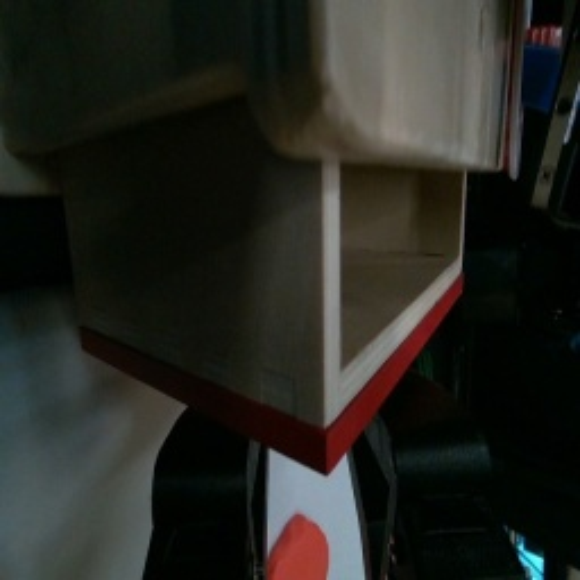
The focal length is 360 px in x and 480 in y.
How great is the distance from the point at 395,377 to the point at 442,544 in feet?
0.091

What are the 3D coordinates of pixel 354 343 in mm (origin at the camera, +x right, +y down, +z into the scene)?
(13, 7, 72)

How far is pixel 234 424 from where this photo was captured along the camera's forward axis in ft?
0.231

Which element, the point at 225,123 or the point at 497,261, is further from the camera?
the point at 497,261

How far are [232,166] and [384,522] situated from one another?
85 millimetres

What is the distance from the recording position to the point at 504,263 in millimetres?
411

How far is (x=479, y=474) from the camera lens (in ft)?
0.237

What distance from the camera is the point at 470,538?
0.220ft

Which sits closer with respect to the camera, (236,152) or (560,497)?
(236,152)

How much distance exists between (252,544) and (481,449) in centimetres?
5.1

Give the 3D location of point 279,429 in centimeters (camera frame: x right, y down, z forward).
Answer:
(-0.2, 1.8, 6.4)

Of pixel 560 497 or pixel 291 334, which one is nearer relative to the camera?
pixel 291 334

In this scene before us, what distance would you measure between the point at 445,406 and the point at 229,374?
5.0 centimetres

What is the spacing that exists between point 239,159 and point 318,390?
3.2cm

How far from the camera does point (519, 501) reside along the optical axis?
553 mm

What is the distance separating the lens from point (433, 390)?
0.089 m

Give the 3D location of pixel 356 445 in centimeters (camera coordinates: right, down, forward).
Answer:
(2.1, 3.7, 11.5)

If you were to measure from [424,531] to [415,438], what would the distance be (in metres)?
0.013

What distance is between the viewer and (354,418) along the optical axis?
68 mm

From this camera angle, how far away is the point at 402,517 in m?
0.071

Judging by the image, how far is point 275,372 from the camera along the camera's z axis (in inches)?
2.47
